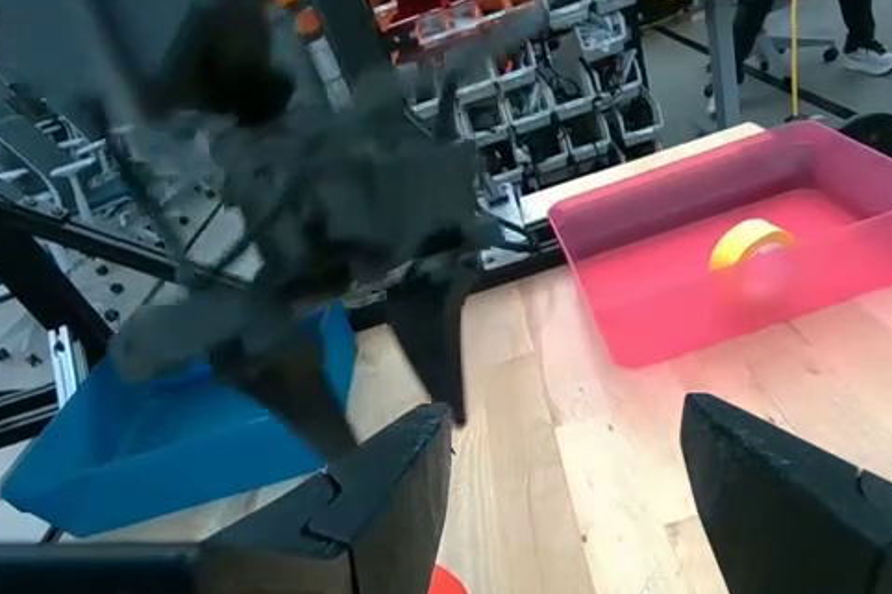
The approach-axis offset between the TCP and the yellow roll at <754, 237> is 322 millimeters.
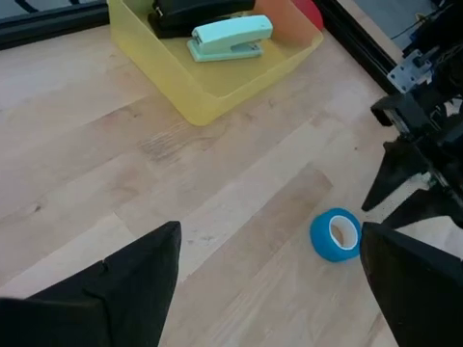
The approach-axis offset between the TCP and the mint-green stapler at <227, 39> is 362 millimeters.
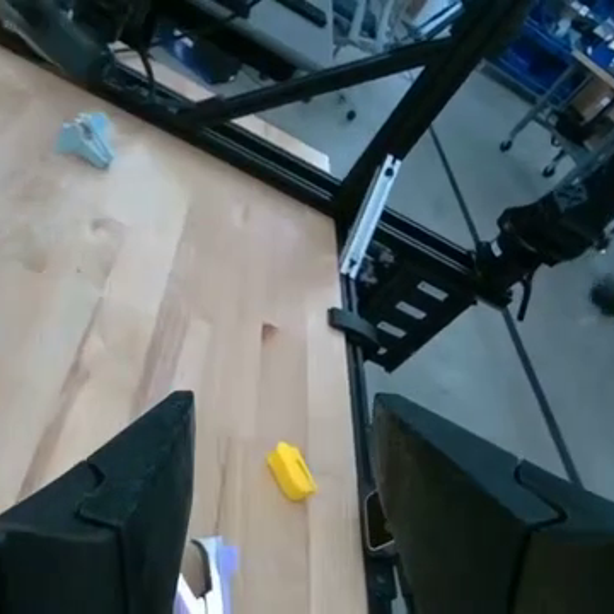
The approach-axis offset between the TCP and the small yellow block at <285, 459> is 231 millimeters.
